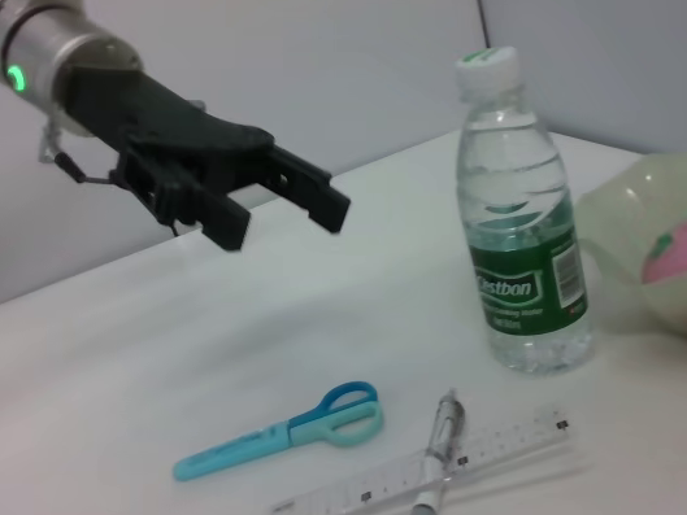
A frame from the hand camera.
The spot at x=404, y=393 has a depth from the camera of 18.3 inches.
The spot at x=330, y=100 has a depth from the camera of 33.9 inches.
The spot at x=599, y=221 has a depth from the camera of 19.8 inches.
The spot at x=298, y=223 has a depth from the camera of 30.5 inches.
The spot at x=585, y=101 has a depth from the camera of 30.4 inches.
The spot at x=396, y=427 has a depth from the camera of 17.2 inches.
